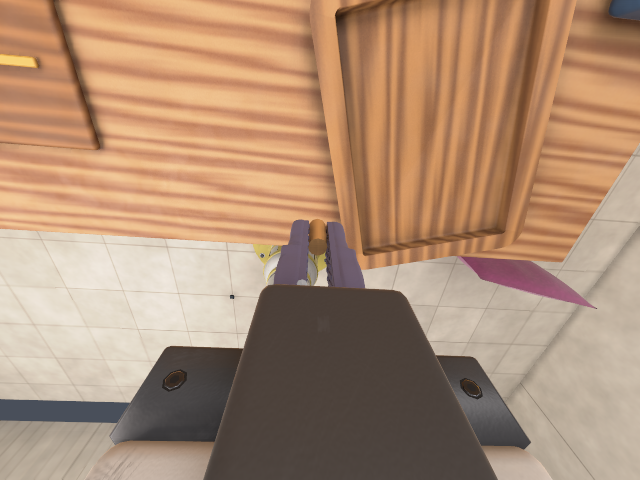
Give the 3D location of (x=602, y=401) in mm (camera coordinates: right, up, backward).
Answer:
(1528, -874, -1289)

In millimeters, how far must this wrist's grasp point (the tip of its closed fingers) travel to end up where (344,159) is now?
169

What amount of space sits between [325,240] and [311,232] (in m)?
0.012

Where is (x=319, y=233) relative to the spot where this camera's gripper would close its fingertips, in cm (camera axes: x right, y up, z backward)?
(0.2, -0.2, 2.0)

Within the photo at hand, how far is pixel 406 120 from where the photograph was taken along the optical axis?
11.92 inches

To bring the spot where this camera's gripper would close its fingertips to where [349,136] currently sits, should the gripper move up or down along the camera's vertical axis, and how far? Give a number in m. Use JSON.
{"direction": "up", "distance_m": 0.129}

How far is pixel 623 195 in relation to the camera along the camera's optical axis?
1.114 meters

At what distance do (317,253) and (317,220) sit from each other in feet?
0.095

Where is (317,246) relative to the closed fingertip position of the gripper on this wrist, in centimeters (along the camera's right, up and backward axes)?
(0.1, -1.0, 2.4)

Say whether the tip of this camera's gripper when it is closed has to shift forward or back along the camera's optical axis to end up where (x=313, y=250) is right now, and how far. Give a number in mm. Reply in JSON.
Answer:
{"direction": "back", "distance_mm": 23}

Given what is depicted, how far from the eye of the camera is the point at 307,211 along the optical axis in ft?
1.186

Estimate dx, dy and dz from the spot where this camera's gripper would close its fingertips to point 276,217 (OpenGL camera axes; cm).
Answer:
(-6.5, 2.8, -19.7)

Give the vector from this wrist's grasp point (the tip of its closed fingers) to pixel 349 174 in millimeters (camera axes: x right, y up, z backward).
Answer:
(41, 80, -144)

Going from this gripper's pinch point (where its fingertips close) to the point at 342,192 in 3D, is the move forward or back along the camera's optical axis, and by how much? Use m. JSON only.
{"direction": "forward", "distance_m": 0.155}

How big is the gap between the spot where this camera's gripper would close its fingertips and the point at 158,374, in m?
0.126

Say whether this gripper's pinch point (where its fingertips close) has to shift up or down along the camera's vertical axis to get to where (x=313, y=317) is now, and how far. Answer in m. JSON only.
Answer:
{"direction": "down", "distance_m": 0.020}

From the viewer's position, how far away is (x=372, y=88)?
286 millimetres

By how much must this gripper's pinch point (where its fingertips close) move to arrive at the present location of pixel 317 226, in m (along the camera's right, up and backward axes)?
(0.000, 0.003, 0.012)

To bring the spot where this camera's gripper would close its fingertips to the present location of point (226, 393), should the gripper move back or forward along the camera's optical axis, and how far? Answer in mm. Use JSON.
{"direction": "back", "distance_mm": 118}
